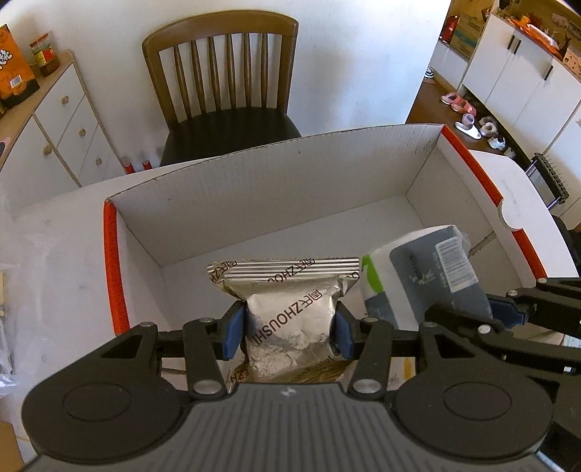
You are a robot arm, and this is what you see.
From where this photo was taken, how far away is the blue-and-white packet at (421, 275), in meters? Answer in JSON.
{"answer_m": 0.149}

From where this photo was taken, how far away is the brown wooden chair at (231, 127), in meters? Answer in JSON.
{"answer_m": 0.816}

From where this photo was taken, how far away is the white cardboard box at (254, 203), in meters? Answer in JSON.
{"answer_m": 0.210}

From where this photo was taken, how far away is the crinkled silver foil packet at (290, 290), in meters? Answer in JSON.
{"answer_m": 0.146}

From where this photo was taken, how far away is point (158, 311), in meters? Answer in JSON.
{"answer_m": 0.183}

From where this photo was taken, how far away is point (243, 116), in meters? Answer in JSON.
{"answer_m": 0.846}

